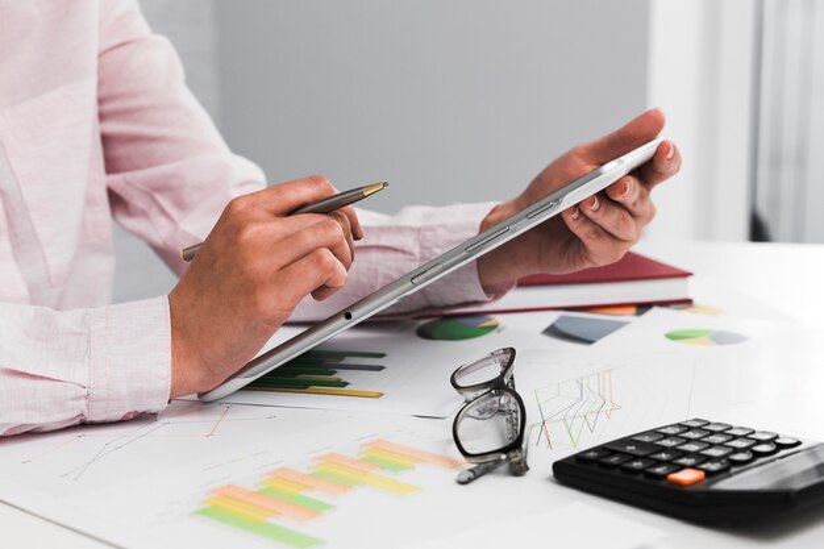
In the real world, the longest dimension of the tablet is about 28 cm.
The segment joining the red notebook at pixel (596, 288) and the tablet at pixel (431, 270) has a length of 27 cm.
The depth at the tablet is 81 cm.
